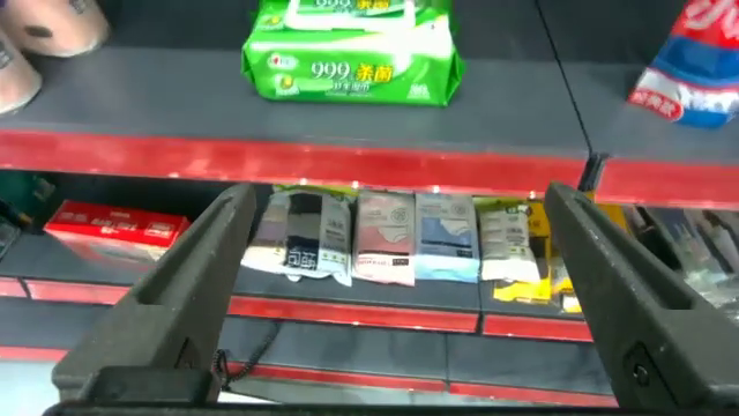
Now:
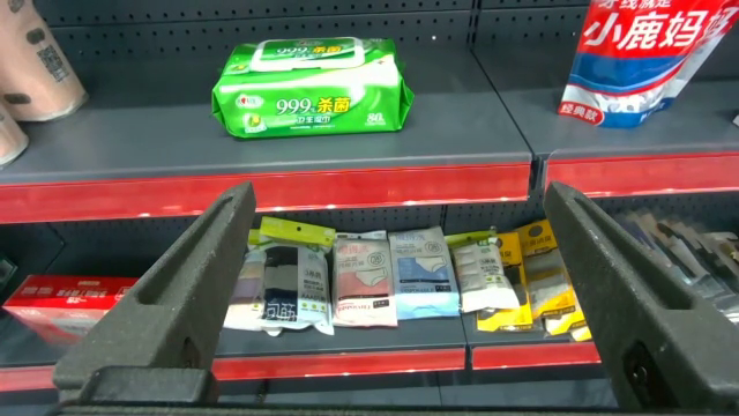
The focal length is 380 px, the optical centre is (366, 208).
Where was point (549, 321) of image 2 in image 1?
[566, 299]
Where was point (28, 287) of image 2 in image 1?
[65, 212]
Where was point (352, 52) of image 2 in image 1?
[402, 11]
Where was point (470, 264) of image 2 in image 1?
[496, 231]
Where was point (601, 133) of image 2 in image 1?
[674, 131]
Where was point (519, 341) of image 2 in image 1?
[532, 314]
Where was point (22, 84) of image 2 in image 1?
[42, 16]
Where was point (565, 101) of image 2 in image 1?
[640, 88]
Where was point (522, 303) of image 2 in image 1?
[543, 277]
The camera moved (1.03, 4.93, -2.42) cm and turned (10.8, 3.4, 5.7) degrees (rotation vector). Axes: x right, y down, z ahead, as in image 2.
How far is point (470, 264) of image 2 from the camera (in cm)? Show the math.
In image 1: (496, 231)
Lens distortion: small
With the camera's turn undone = (496, 231) rotated by (-10.8, -3.4, -5.7) degrees = (480, 291)
Shift in y = 291 - 264 = 27 px
Pixels from centre = 291 - 208 = 83 px
Depth = (focal length * move down - pixels from centre * move ahead) / shift = (380 * 4.93 - 83 * (-2.42)) / 27 = (1873.4 - (-200.86)) / 27 = 2074.26 / 27 = 76.8 cm
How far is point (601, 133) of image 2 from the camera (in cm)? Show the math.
In image 1: (674, 131)
Lens distortion: small
With the camera's turn undone = (674, 131) rotated by (-10.8, -3.4, -5.7) degrees = (626, 178)
Shift in y = 178 - 133 = 45 px
Pixels from centre = 178 - 208 = -30 px
Depth = (focal length * move down - pixels from centre * move ahead) / shift = (380 * 4.93 - (-30) * (-2.42)) / 45 = (1873.4 - 72.6) / 45 = 1800.8 / 45 = 40.0 cm
